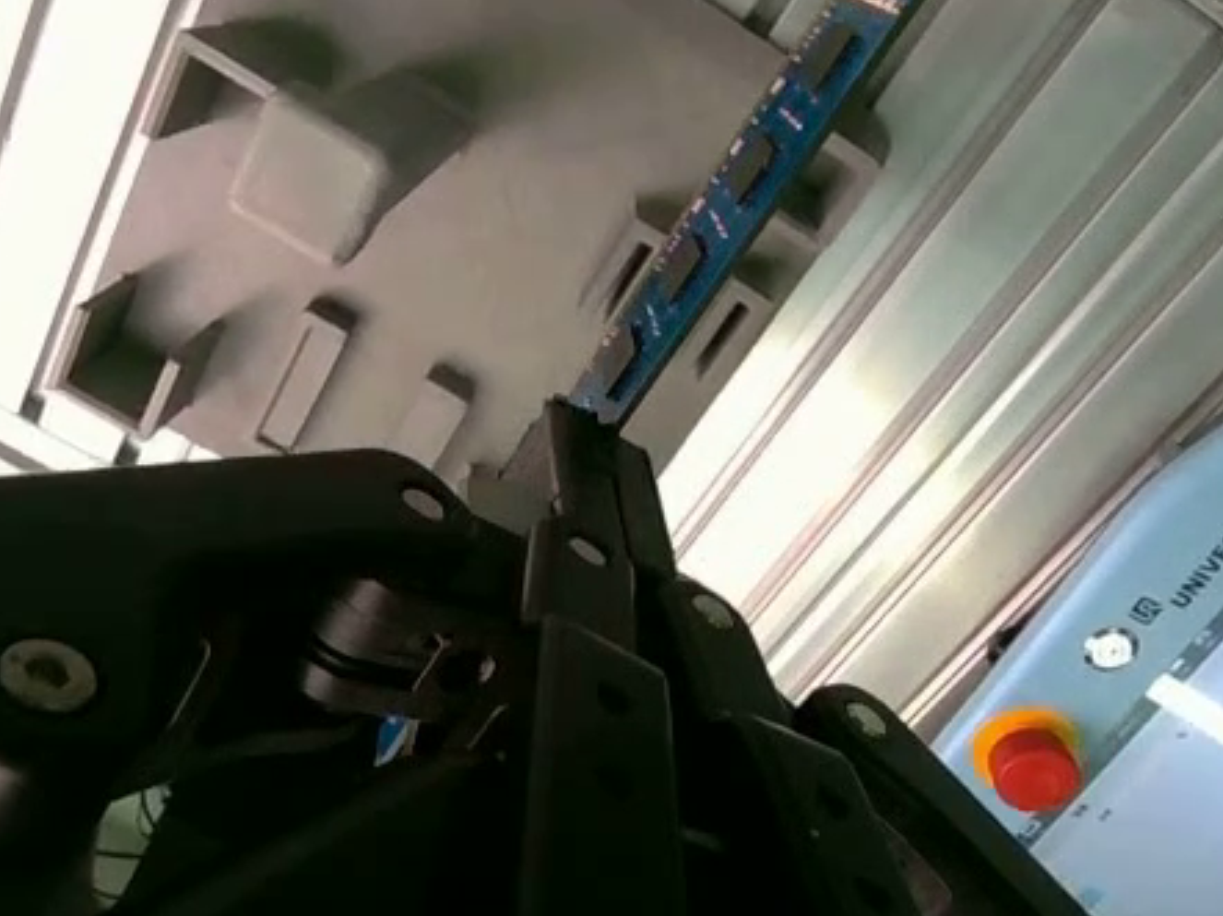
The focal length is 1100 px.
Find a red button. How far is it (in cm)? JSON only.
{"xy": [1036, 773], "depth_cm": 38.2}
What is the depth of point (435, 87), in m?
0.34
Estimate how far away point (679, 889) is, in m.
0.08
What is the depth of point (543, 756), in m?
0.08
